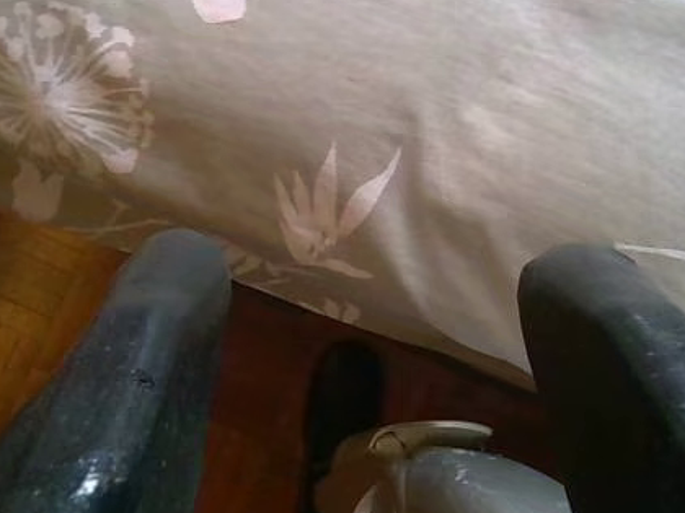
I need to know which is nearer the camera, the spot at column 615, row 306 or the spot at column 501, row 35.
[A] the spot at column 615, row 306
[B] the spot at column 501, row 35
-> [A]
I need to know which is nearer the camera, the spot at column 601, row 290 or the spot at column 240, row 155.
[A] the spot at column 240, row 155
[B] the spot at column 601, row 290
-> [B]
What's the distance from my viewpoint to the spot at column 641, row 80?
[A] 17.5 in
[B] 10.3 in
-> [B]
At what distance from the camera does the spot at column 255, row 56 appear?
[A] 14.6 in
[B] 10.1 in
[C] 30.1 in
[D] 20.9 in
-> [B]
